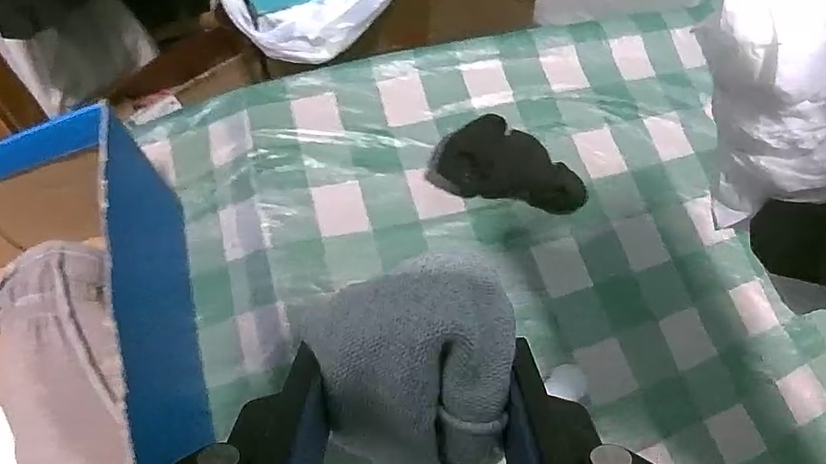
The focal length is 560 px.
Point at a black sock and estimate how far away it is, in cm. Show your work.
Pixel: (506, 168)
Opposite edges: (434, 148), (577, 174)
Size in pixels = √((577 - 434)² + (174 - 148)²) = 145 px
Actual size ≈ 8.8 cm
Depth = focal length × actual size / size in pixels = 560 × 8.8 / 145 = 34.0 cm
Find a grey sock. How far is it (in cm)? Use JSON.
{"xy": [414, 350], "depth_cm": 9.5}
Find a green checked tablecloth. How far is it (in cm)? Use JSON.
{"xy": [679, 323], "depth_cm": 31.3}
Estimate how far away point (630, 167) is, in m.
0.367
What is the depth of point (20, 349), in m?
0.239
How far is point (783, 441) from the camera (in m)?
0.260
